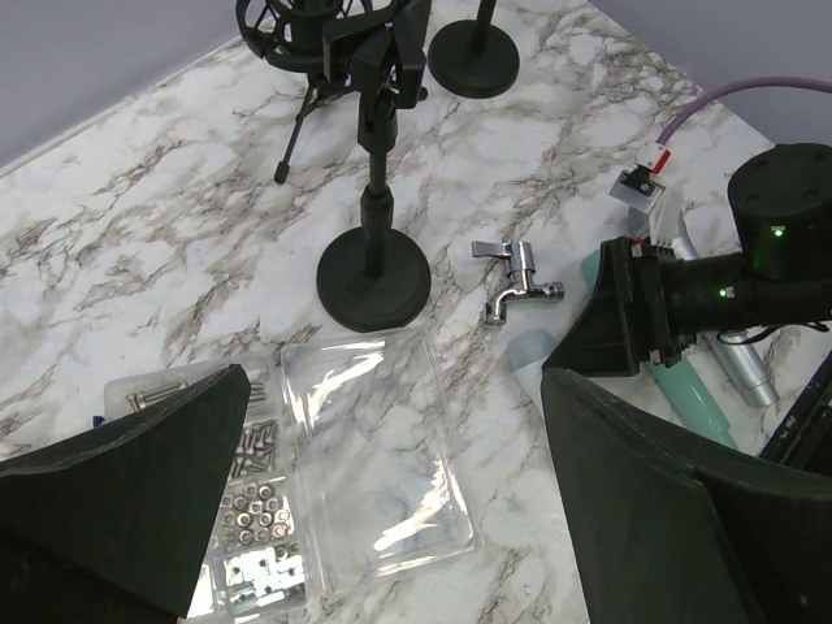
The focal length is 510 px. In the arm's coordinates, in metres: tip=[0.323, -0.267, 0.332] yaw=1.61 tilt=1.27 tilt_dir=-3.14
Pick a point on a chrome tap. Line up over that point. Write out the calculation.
Chrome tap: pixel (515, 254)
Going straight down, the gripper lands at: (373, 480)
Error right in the picture ≈ 0.130 m
Error up in the picture ≈ 0.209 m
Picture right, in the arm's axes = (cos(yaw), sin(yaw)) = (cos(1.61), sin(1.61)) = (-0.039, 0.999)
Picture up, in the arm's axes = (-sin(yaw), cos(yaw)) = (-0.999, -0.039)
Move = error right · picture right + error up · picture up = 0.130 · (-0.039, 0.999) + 0.209 · (-0.999, -0.039) = (-0.214, 0.122) m
Target = tip + move = (0.323, -0.267) + (-0.214, 0.122) = (0.109, -0.145) m
Length of the move = √((-0.214)² + 0.122²) = 0.246 m
Lined up before the move (within 0.02 m)? 0.246 ≥ 0.02, so no
